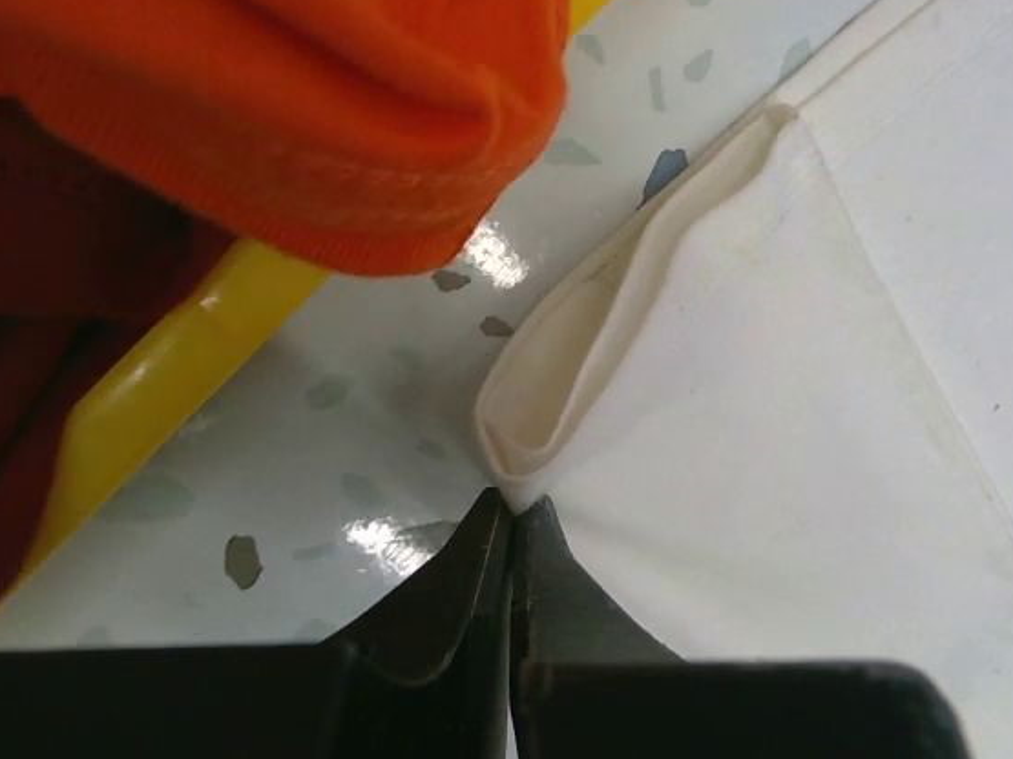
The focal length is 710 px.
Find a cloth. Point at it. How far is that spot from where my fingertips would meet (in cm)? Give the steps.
Where the fingertips would meet: at (516, 508), depth ~ 14.8 cm
Cloth: at (338, 103), depth ~ 6.3 cm
Forward = object depth - fingertip depth = 6.3 - 14.8 = -8.5 cm
Right of the fingertips ~ -1.1 cm
Down from the fingertips ~ -5.0 cm
Distance = sqrt(forward**2 + right**2 + down**2) = sqrt((-8.5)**2 + (-1.1)**2 + (-5.0)**2) = 9.9 cm
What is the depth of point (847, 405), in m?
0.212
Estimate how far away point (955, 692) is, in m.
0.252
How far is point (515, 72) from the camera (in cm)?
8.2
